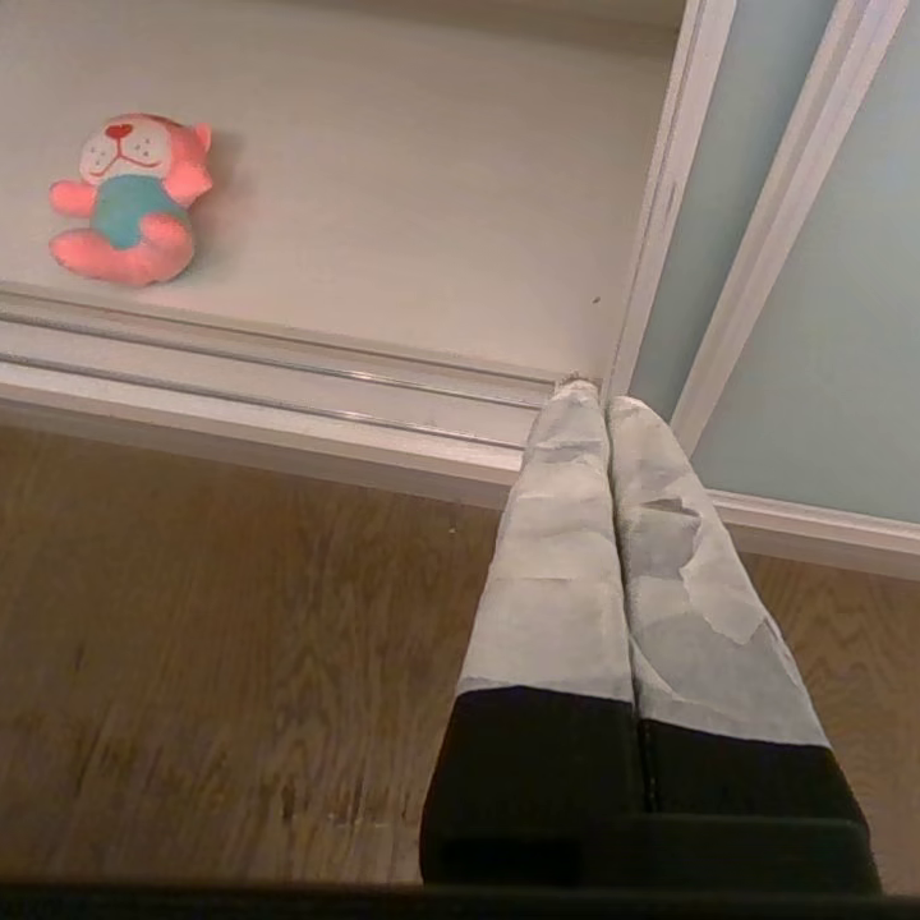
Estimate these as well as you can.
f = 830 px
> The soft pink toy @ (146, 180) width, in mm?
117mm
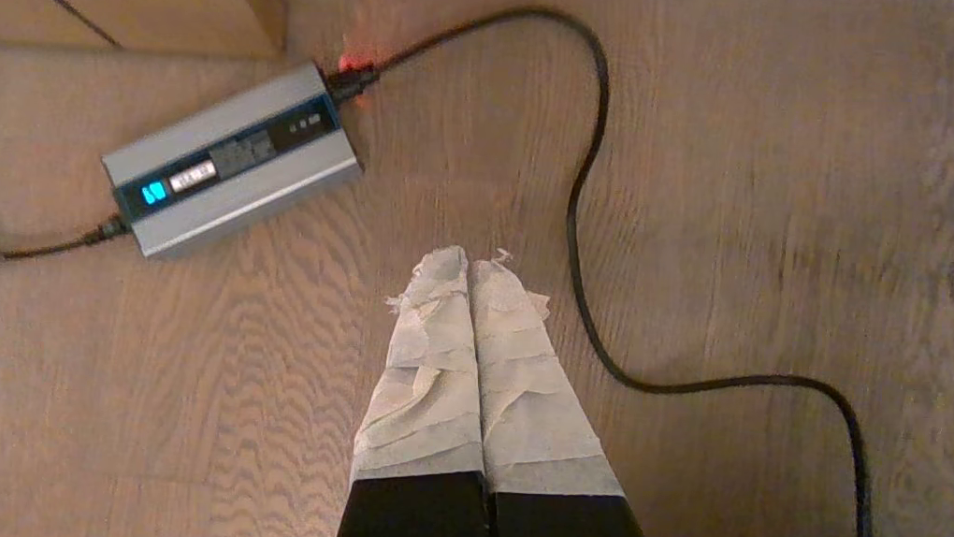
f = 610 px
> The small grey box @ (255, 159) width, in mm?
106mm
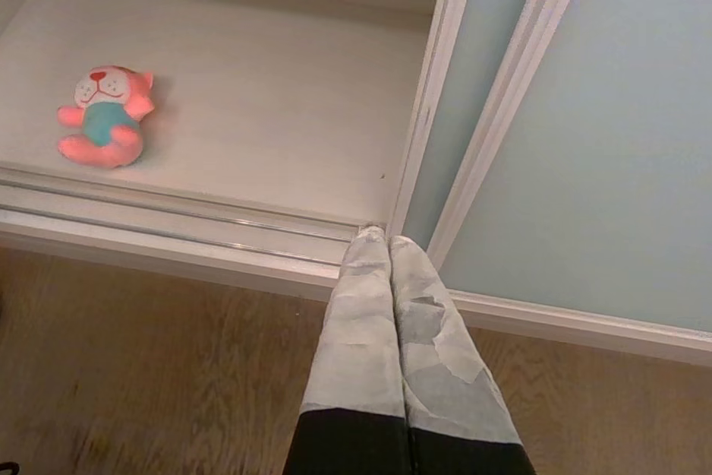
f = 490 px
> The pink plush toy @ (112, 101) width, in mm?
117mm
